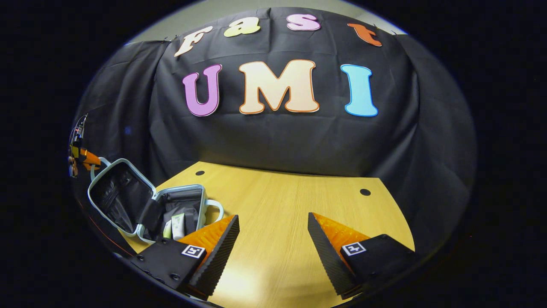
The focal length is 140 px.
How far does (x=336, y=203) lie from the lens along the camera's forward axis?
0.503 meters

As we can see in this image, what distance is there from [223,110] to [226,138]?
0.176m

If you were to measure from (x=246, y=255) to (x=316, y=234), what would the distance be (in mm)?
324

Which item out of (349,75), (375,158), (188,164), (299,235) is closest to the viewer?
(299,235)

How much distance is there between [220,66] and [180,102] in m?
0.378

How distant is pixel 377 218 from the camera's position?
37.2cm

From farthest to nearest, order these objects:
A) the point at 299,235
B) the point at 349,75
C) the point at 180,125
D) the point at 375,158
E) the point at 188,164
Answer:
1. the point at 188,164
2. the point at 180,125
3. the point at 375,158
4. the point at 349,75
5. the point at 299,235

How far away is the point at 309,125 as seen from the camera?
613 millimetres

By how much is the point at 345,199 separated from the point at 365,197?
0.105 meters

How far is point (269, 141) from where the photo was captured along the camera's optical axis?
2.255 ft

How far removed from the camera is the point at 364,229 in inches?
13.65

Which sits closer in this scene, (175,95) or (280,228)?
(280,228)

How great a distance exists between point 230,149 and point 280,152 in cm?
28.4

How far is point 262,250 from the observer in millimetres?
322

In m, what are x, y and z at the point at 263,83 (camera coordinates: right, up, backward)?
(-0.049, 0.408, -0.571)

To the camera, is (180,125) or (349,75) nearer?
(349,75)

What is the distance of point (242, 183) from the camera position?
65.5cm

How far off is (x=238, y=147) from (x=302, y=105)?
419 millimetres

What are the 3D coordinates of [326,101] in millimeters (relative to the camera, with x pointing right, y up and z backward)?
(244, 295, -548)

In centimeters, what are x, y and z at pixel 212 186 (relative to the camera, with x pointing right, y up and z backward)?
(-30.6, -16.1, -62.3)

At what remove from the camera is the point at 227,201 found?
52.9 centimetres

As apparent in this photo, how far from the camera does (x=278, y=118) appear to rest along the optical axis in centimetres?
63.0

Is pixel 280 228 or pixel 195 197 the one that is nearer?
pixel 280 228
